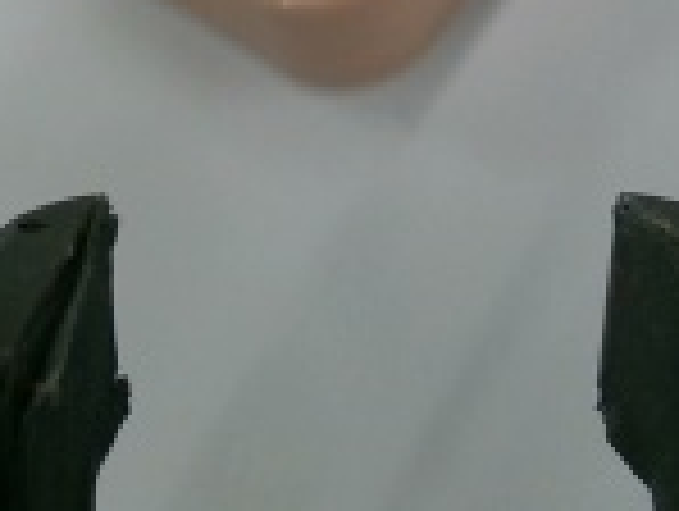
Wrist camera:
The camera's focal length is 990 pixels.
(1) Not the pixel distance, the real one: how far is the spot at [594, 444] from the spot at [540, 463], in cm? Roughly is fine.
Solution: distance from the spot at [594, 444] to the spot at [540, 463] is roughly 1 cm
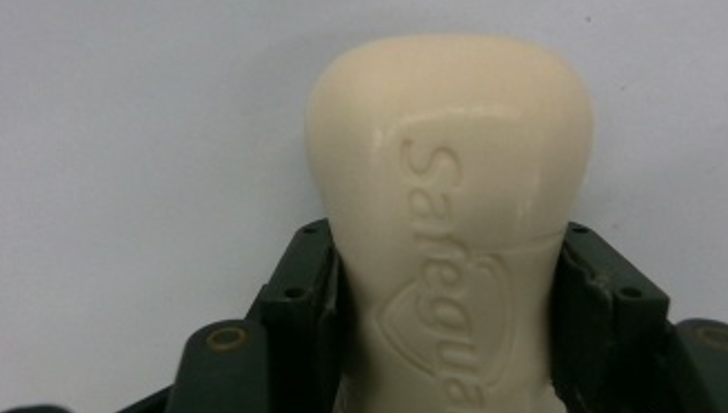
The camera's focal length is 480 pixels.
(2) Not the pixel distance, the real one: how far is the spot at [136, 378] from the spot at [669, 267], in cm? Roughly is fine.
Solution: distance from the spot at [136, 378] to the spot at [669, 267] is roughly 15 cm
